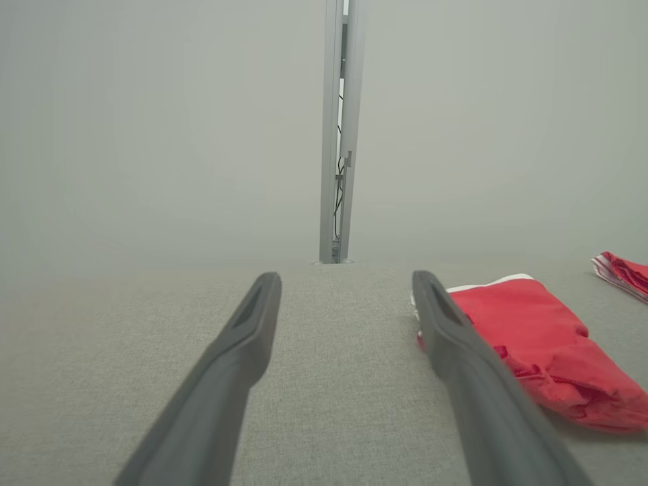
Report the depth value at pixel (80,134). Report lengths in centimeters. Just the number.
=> 64.3
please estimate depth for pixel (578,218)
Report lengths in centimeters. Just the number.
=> 81.5
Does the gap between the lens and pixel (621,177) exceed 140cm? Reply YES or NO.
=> NO
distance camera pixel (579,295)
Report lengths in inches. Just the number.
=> 16.1
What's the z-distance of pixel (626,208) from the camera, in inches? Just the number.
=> 32.0
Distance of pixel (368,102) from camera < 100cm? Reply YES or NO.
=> YES
